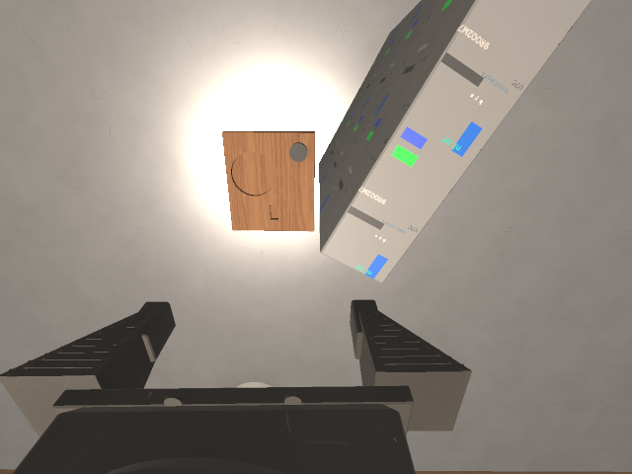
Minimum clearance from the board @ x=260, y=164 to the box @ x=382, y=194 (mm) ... 5 millimetres
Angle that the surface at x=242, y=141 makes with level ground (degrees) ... 0 deg
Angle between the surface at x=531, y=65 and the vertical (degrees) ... 90 deg
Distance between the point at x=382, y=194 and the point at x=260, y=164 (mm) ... 247 millimetres
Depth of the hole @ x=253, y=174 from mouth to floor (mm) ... 5 millimetres
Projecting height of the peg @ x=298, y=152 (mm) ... 9 millimetres
